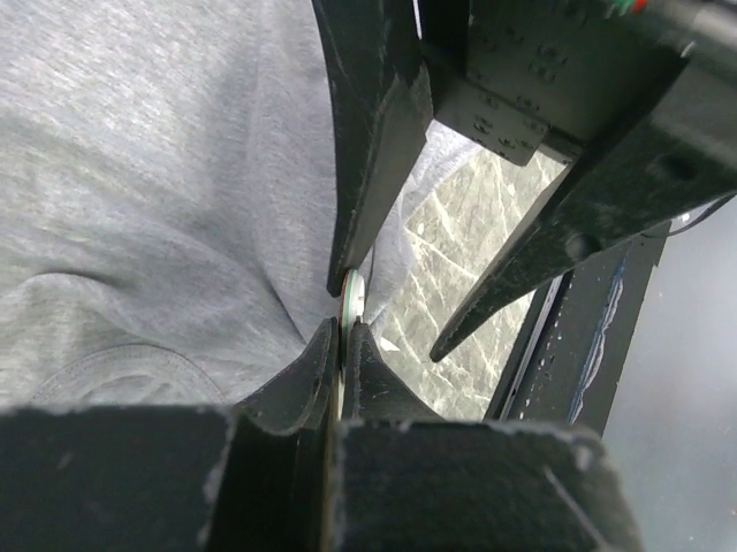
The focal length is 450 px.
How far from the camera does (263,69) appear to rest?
26.0 cm

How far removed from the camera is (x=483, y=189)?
14.42 inches

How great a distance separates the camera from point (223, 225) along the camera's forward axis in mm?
250

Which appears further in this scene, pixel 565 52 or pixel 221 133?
pixel 221 133

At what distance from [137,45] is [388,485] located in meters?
0.272

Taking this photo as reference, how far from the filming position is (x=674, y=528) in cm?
51.4

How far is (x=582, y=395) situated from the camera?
0.421 metres

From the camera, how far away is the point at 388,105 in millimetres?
113

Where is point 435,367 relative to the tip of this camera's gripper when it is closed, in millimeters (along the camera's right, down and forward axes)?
(57, 48, 187)

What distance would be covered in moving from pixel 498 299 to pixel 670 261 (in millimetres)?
498

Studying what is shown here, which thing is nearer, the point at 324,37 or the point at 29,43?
the point at 324,37

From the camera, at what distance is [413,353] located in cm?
32.6

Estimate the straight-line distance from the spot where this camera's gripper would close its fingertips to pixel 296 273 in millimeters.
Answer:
75

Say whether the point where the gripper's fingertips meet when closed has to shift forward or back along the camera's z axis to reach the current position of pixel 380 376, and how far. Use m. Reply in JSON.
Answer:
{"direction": "back", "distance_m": 0.053}

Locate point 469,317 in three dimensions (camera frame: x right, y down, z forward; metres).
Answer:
(0.033, 0.013, 0.147)

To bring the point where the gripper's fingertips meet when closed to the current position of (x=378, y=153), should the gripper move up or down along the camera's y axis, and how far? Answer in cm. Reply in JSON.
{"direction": "up", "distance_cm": 5.3}

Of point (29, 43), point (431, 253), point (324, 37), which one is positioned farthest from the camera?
point (431, 253)

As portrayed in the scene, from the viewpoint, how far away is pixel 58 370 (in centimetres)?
20.7

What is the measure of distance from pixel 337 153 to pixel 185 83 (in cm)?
16.1

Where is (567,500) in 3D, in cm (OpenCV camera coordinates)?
(1.3, 1.5, 3.0)

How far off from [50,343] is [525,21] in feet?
0.751

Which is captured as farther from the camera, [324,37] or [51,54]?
[51,54]

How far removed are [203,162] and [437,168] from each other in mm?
160

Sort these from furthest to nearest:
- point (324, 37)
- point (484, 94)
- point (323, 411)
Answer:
1. point (484, 94)
2. point (324, 37)
3. point (323, 411)

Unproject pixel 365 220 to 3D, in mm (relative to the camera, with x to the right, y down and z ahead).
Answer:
(0, -19, 149)

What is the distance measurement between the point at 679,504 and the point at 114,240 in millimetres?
644

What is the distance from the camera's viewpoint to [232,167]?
256 millimetres
